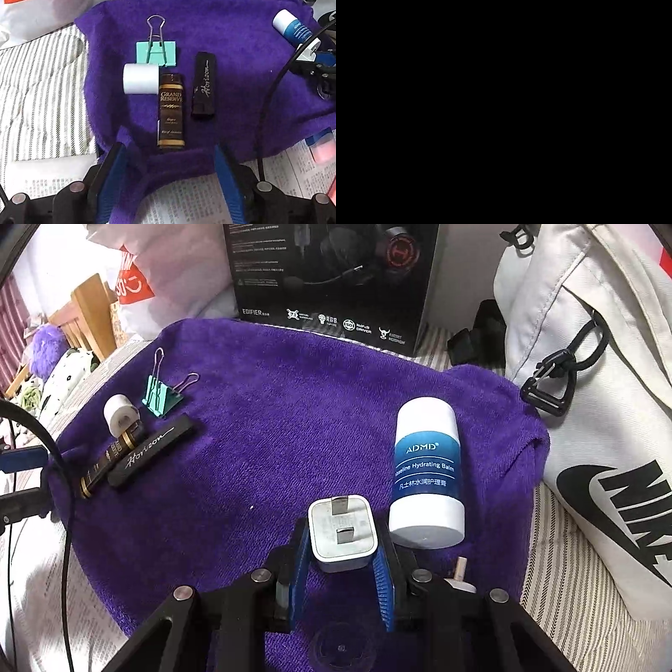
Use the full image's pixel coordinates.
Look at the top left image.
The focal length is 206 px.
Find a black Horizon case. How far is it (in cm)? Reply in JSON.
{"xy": [204, 85], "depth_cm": 19.4}
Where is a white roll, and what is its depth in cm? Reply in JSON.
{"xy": [140, 79], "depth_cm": 17.8}
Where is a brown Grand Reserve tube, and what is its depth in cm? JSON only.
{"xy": [171, 112], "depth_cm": 17.8}
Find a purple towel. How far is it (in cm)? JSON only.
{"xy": [241, 77], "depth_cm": 21.9}
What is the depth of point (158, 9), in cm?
24.8
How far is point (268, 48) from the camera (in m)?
0.25
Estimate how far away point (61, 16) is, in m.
0.23
